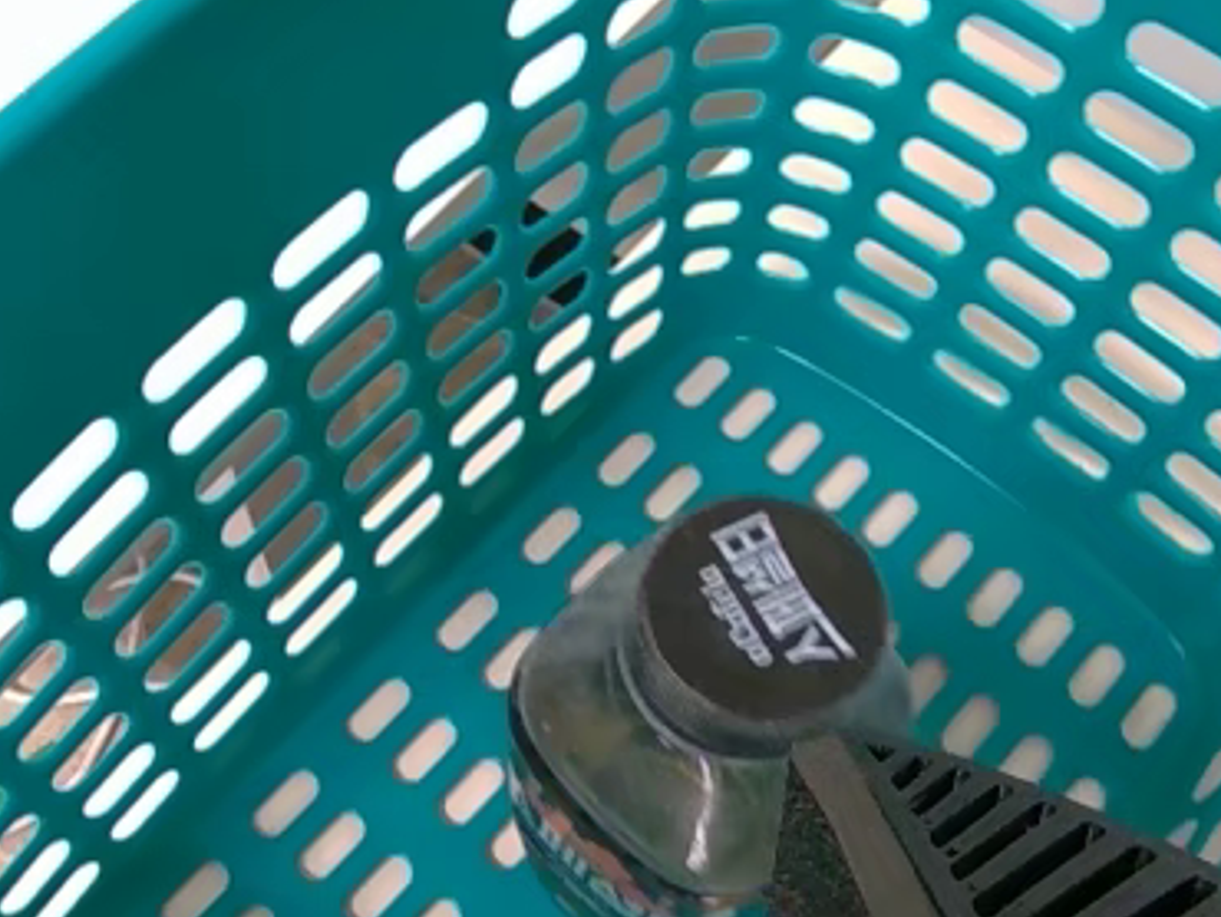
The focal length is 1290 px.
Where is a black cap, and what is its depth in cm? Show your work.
Pixel: (757, 638)
Opposite edges: (759, 499), (759, 753)
Size in pixels = 753 - 499 = 254 px
True size ~ 4.0 cm
Distance from the camera = focal length * true size / size in pixels = 1290 * 4.0 / 254 = 20.3 cm
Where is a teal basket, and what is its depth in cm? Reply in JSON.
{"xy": [1027, 225], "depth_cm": 32.3}
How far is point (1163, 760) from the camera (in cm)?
35.7
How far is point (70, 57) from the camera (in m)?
0.189
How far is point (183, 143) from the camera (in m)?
0.209
